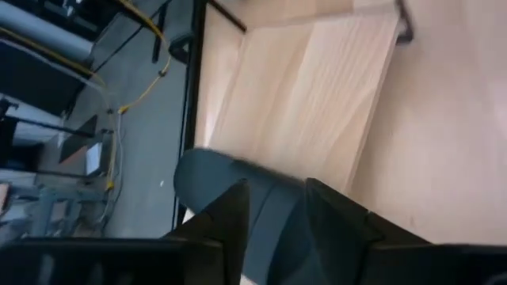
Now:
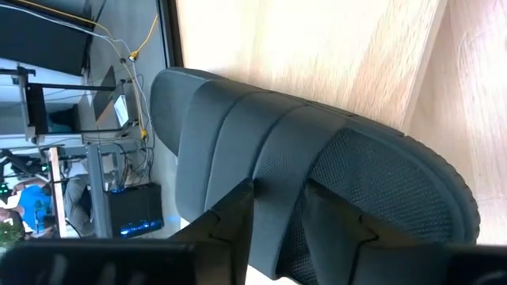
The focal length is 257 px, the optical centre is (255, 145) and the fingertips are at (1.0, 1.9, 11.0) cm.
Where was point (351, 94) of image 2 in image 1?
[322, 171]
